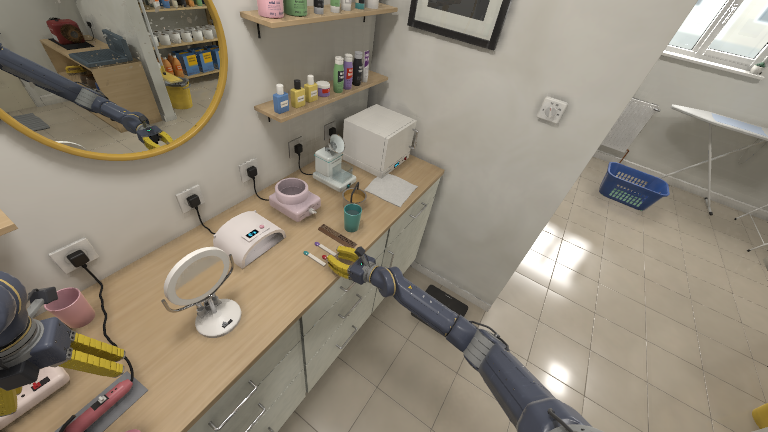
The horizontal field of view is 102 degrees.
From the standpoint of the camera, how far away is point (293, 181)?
4.335ft

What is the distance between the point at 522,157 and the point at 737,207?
403.0 centimetres

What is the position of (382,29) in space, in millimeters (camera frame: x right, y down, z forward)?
(-7, -913, 1520)

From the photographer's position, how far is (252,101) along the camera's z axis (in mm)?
1141

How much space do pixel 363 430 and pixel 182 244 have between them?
1.20m

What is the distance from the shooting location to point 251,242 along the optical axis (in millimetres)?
1060

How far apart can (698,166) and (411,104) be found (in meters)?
4.01

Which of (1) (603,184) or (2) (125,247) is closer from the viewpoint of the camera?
(2) (125,247)

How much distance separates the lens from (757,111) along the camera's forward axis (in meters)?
3.13

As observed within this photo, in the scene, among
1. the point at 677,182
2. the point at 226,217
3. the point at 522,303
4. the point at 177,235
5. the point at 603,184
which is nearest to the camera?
the point at 177,235

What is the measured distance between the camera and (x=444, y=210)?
188.4cm

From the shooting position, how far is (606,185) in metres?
3.35

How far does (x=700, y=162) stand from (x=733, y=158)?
0.35m

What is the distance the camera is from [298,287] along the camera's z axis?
1.05 metres

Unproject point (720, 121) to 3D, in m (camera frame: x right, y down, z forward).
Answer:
(3.325, -0.934, 3.069)

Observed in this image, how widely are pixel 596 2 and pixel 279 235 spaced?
1.39 meters

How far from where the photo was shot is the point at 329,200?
139.9 centimetres

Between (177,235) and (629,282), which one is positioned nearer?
(177,235)

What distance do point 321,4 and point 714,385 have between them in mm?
3025

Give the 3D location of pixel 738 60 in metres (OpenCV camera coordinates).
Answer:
(3.505, -1.537, 3.071)

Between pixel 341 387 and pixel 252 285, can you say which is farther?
pixel 341 387

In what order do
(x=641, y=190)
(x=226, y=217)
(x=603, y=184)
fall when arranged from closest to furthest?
(x=226, y=217) < (x=641, y=190) < (x=603, y=184)

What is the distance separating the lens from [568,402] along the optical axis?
5.733 ft
